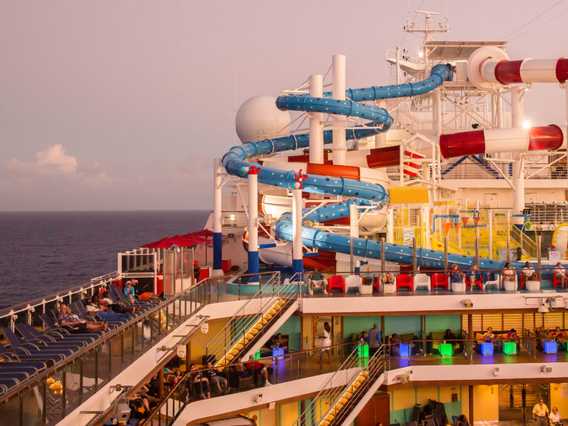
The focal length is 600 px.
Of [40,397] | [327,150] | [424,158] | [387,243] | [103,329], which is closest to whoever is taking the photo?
[40,397]

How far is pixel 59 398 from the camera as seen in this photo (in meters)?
10.0

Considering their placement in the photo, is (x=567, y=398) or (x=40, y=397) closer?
(x=40, y=397)

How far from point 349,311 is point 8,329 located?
11157mm

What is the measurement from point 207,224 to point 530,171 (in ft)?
70.4

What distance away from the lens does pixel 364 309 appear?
20.5m

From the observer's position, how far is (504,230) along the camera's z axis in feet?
100

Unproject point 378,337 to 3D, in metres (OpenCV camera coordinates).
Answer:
(3.36, 4.39, 21.15)

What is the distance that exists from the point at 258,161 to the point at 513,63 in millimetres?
12756

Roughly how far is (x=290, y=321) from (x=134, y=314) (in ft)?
28.3

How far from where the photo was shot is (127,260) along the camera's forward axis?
75.2 feet

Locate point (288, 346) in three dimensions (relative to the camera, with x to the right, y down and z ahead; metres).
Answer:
(0.19, 5.13, 23.01)

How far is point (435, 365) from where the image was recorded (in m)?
20.0

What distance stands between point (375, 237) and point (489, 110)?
20.7 metres

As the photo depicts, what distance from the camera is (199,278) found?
26813 millimetres

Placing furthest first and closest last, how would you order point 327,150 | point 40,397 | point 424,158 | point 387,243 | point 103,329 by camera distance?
point 327,150
point 424,158
point 387,243
point 103,329
point 40,397

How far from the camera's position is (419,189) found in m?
27.2

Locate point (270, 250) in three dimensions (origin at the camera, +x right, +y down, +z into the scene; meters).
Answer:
(-0.63, 1.73, 27.63)

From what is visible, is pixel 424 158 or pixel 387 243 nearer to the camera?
pixel 387 243

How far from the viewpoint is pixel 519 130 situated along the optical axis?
27232 mm

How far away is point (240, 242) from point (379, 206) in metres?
9.69

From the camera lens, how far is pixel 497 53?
98.6 ft

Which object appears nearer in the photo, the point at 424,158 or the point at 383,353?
the point at 383,353
